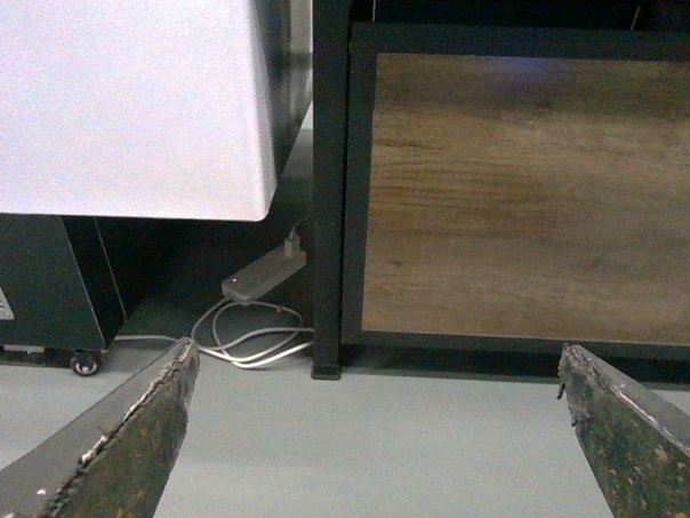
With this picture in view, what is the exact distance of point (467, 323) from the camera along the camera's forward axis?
683 mm

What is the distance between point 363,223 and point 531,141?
0.730 ft

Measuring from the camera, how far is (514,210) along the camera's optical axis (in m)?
0.587

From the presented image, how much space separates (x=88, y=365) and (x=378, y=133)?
64.4 cm

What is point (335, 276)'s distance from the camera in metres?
0.652

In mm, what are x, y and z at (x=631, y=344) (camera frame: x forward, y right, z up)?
(682, 428, -128)

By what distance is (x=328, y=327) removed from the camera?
2.364ft

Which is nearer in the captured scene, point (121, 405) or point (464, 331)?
point (121, 405)

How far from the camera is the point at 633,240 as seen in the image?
0.596m

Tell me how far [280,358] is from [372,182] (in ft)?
1.286

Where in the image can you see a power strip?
[259,277]

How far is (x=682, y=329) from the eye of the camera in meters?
0.670

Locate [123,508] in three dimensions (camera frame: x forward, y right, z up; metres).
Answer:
(0.073, -0.036, -0.041)

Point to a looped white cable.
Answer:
(253, 342)

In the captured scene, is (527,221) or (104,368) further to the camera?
(104,368)

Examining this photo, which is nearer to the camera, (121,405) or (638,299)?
(121,405)

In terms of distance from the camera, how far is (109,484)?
6.9cm

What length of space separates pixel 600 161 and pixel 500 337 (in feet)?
0.939

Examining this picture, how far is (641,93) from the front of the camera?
0.500m
